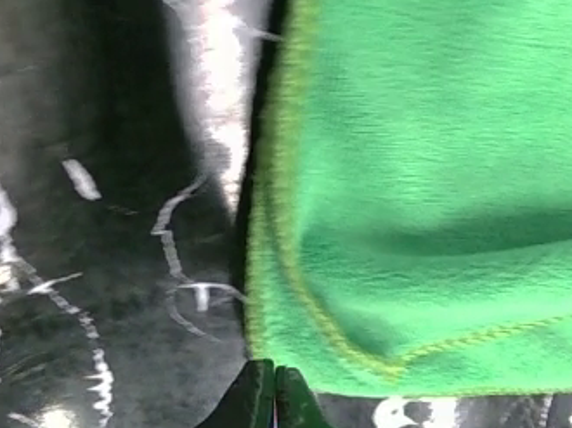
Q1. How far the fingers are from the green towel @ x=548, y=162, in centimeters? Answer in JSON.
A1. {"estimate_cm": 8.4}

